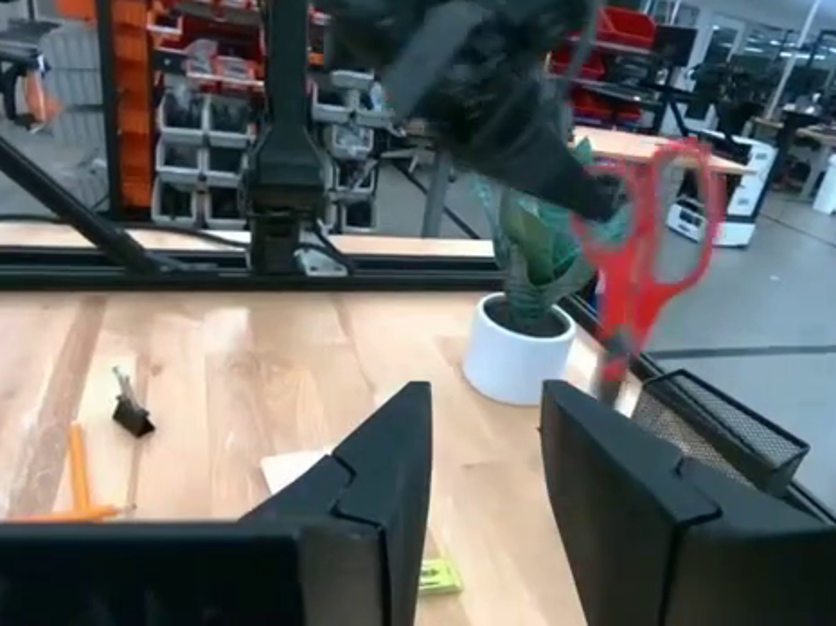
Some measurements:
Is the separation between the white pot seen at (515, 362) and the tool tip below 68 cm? yes
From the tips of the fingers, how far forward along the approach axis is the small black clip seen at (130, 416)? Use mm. About 280 mm along the axis.
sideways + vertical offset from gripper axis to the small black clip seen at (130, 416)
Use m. Shift 0.234 m left and 0.174 m down.
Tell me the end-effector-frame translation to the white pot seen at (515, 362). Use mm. Move the gripper 69 mm right, 179 mm down and 381 mm forward.
